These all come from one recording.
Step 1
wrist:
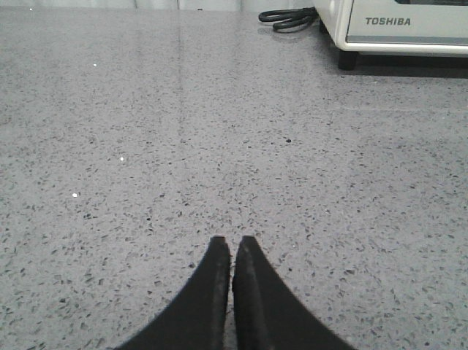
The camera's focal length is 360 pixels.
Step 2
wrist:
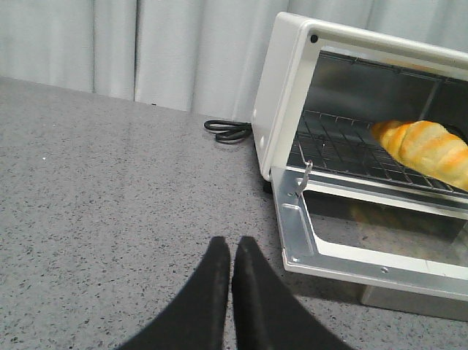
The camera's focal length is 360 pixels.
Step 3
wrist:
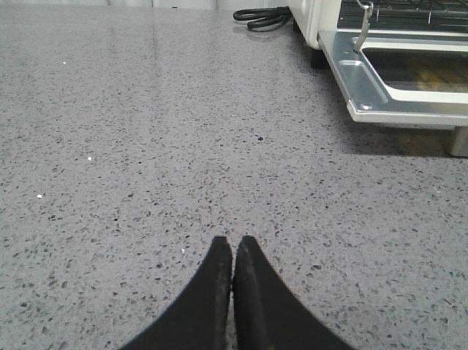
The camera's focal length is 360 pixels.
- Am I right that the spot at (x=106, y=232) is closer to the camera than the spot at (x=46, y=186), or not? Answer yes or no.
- Yes
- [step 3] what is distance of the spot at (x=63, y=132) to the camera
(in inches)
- Approximately 10.4 inches
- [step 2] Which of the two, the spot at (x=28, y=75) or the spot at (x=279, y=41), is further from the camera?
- The spot at (x=28, y=75)
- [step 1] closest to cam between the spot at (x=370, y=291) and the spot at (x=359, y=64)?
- The spot at (x=370, y=291)
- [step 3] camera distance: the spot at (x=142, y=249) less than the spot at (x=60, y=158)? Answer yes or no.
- Yes
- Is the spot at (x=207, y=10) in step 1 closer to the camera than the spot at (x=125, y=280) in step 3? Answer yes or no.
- No
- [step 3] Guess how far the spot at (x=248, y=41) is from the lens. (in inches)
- Approximately 18.2 inches
